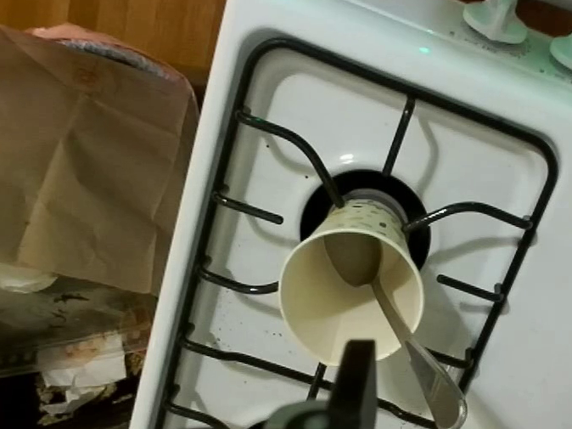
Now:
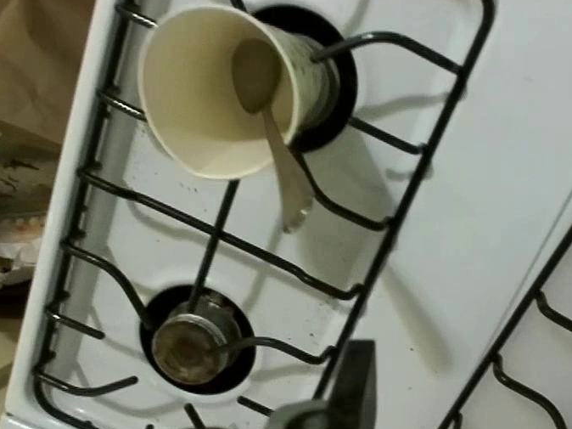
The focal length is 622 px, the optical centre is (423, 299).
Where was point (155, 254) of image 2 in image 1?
[243, 394]
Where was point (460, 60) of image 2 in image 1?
[528, 212]
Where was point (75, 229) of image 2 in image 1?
[171, 383]
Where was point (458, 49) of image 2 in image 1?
[524, 200]
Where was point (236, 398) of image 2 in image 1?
out of view
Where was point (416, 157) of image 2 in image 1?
[495, 301]
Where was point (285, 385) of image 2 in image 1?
out of view
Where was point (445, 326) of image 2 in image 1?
out of view
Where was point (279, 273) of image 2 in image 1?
hidden
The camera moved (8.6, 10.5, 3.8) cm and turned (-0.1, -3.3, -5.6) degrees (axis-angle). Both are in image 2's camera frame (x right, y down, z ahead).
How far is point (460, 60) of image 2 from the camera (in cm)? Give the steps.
In image 1: (528, 212)
Lens distortion: small
Corrected for the turn = (528, 212) rotated by (0.1, 3.3, 5.6) degrees = (573, 222)
Parallax in y = 222 - 60 = 162 px
Pixels from centre = 222 - 299 = -77 px
Depth = (focal length · move down - pixels from centre · move ahead) / parallax = (622 · 10.5 - (-77) · 3.8) / 162 = (6531 - (-292.6)) / 162 = 6823.6 / 162 = 42.1 cm
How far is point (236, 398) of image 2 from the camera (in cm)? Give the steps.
In image 1: out of view, so can't triangulate
Estimated depth ≈ 53.7 cm
